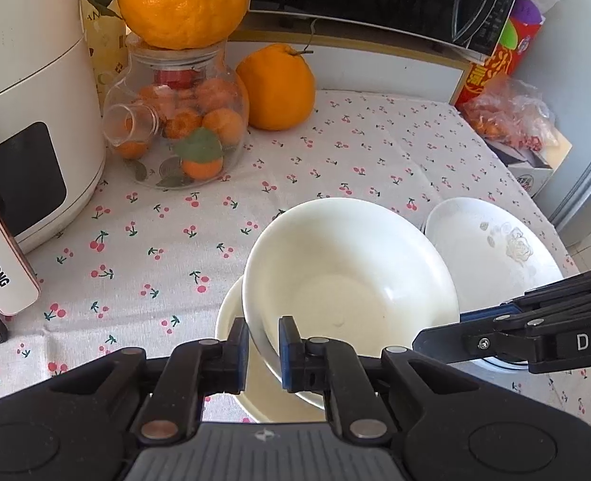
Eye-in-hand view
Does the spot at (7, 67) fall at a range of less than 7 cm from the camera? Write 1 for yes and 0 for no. 0
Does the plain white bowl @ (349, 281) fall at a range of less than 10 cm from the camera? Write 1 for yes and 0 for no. 0
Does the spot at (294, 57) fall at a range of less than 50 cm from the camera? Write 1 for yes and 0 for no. 1
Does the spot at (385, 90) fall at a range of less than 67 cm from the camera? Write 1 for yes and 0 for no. 1
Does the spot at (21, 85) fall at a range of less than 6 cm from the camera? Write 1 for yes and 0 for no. 0
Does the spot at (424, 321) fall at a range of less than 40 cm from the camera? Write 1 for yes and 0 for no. 1
